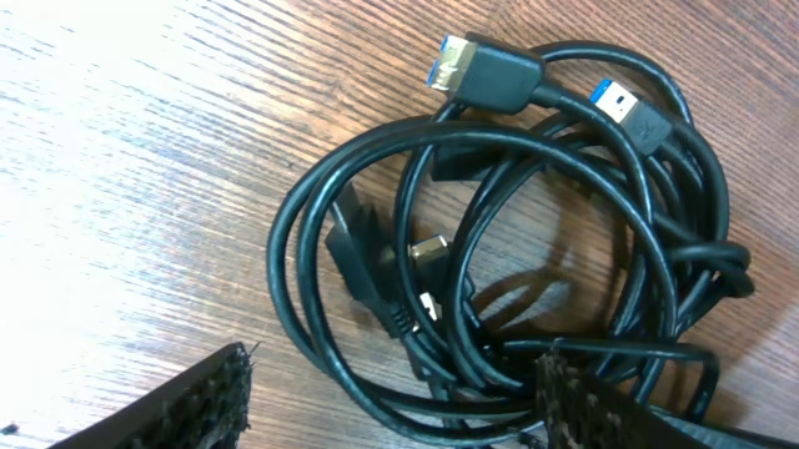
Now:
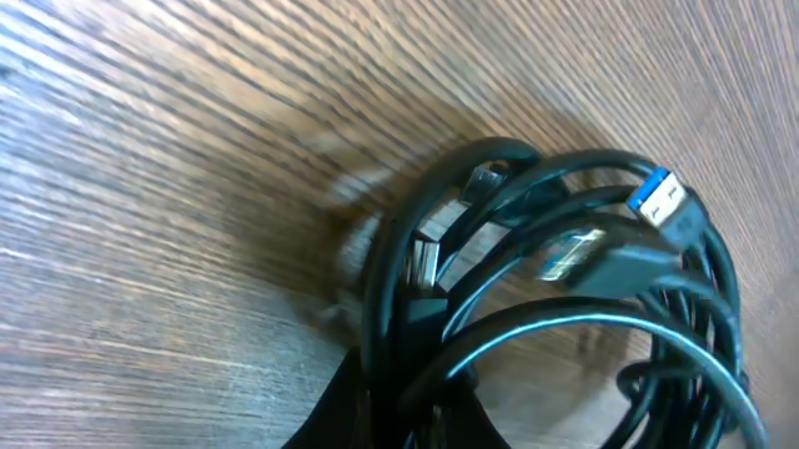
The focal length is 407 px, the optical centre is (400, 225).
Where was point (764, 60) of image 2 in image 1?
out of view
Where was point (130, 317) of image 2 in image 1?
[337, 298]
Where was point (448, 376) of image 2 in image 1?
on the gripper
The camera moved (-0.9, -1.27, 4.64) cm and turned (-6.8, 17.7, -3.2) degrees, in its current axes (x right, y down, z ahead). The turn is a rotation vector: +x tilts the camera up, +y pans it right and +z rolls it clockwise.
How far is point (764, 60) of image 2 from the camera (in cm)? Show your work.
Same point in image 1: out of view, so can't triangulate
Estimated depth ~ 15.7 cm
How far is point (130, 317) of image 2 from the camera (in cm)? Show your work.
Same point in image 1: (337, 298)
Lens distortion: small
With the camera's turn undone = (337, 298) rotated by (6.8, -17.7, 3.2) degrees = (196, 246)
Parallax in y = 246 - 317 = -71 px
Pixels from centre = 246 - 225 = 21 px
Depth = (focal length * move down - pixels from centre * move ahead) / parallax = (407 * (-1.27) - 21 * 4.64) / (-71) = (-516.89 - 97.44) / (-71) = -614.33 / (-71) = 8.7 cm
